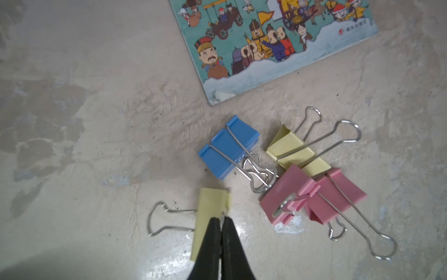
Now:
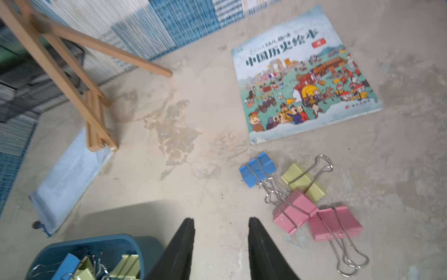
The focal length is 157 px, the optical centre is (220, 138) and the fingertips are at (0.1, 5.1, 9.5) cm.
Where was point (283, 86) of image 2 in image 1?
out of view
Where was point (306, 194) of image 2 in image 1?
[303, 169]
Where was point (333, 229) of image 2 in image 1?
[340, 206]
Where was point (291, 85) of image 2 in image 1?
out of view
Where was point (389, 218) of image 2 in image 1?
[369, 168]
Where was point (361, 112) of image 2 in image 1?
[356, 41]
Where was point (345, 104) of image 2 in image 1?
[338, 26]
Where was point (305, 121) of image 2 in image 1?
[291, 56]
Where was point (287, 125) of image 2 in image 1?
[265, 64]
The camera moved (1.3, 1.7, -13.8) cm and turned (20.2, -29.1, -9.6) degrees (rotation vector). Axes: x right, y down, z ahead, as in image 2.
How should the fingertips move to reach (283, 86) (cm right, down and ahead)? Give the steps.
In image 1: out of view, so can't triangulate
Depth ~ 29.2 cm
Right of the camera ~ 11.6 cm
Down from the camera ~ -9.0 cm
From the fingertips = (right, down, depth) - fingertips = (11.6, -9.0, 29.2) - (0.1, 5.1, 9.5) = (11.5, -14.1, 19.7) cm
If I closed now, would that point be between the fingertips? no
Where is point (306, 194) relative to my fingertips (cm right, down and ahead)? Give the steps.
In image 1: (303, 169)
Lens distortion: small
Without the rotation = (303, 169) rotated by (-20.2, 29.1, 9.6) degrees = (492, 326)
Parallax in x = 492 - 306 = 186 px
Pixels from centre = 492 - 220 = 272 px
Depth = (focal length * move right - pixels from centre * move ahead) / parallax = (157 * 1.3 - 272 * (-13.8)) / 186 = (204.1 - (-3753.6)) / 186 = 3957.7 / 186 = 21.3 cm
Right of the camera ~ 11.6 cm
Down from the camera ~ 7.0 cm
From the fingertips = (right, down, depth) - fingertips = (11.6, 7.0, 21.3) - (0.1, 5.1, 9.5) = (11.5, 1.9, 11.8) cm
If I closed now, would that point be between the fingertips? no
